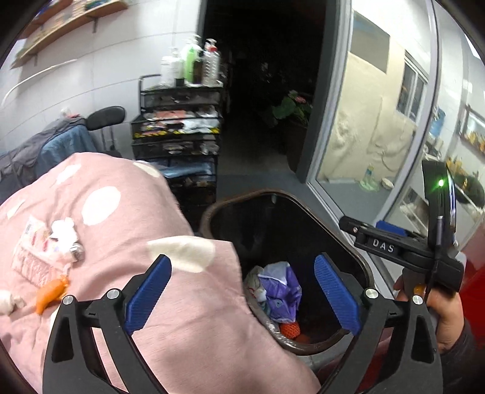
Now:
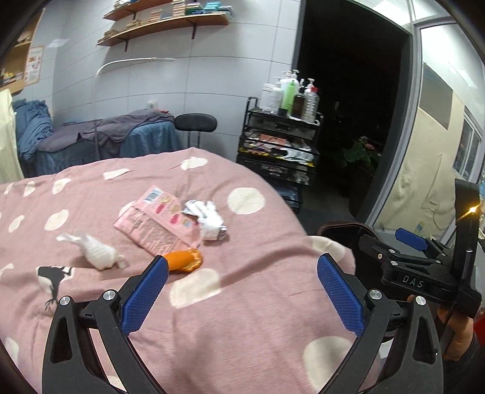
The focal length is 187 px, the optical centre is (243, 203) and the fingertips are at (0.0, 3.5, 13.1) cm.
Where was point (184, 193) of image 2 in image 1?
[53, 214]
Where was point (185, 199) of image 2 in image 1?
[53, 221]
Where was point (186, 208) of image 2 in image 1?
[52, 232]
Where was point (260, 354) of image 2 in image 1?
out of view
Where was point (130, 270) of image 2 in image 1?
[27, 308]
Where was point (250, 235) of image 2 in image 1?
[96, 250]
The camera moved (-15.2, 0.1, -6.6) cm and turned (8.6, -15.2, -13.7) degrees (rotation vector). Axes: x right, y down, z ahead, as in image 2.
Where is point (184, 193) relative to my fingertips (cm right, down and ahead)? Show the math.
In image 1: (53, 214)
Lens distortion: too large to triangulate
Estimated depth ≈ 33.0 cm
Right of the camera ≈ -10.8 cm
Down from the camera ≈ -1.8 cm
From the fingertips = (right, down, depth) - fingertips = (-10.8, -1.8, 33.0) - (0.0, 3.5, 13.1) = (-10.8, -5.3, 19.9) cm
Between the fingers? no
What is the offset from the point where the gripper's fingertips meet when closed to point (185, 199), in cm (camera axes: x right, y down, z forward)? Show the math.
In image 1: (53, 221)
Lens distortion: too large to triangulate
Estimated depth ≈ 32.3 cm
Right of the camera ≈ -10.2 cm
Down from the camera ≈ -0.8 cm
From the fingertips = (right, down, depth) - fingertips = (-10.2, -0.8, 32.3) - (0.0, 3.5, 13.1) = (-10.2, -4.3, 19.2) cm
Between the fingers? no
